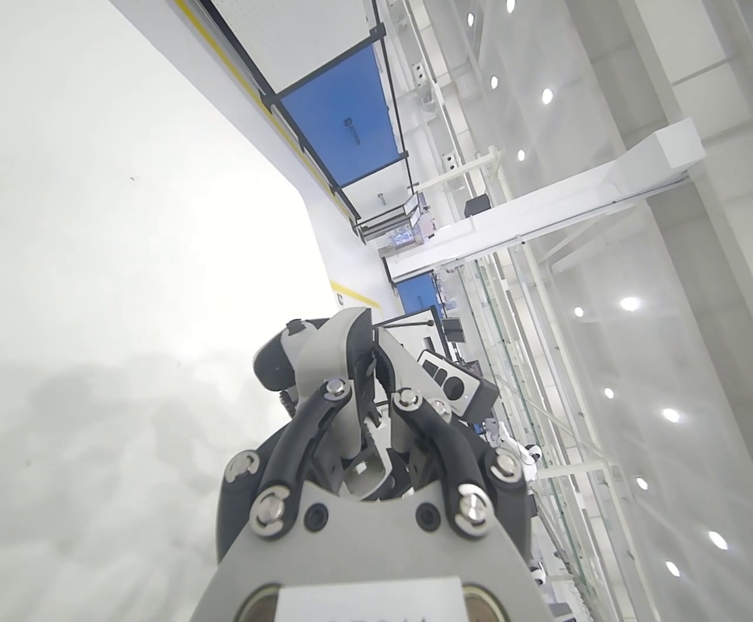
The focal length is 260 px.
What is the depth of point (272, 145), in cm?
185.5
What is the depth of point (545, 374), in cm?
434.6
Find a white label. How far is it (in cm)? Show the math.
Position in the image: (419, 599)
Endpoints: (278, 599), (463, 599)
Apparent size = 463 - 278 = 185 px
True size ≈ 3.3 cm
Distance from the camera = focal length × true size / apparent size = 260 × 3.3 / 185 = 4.6 cm
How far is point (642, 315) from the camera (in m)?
2.762
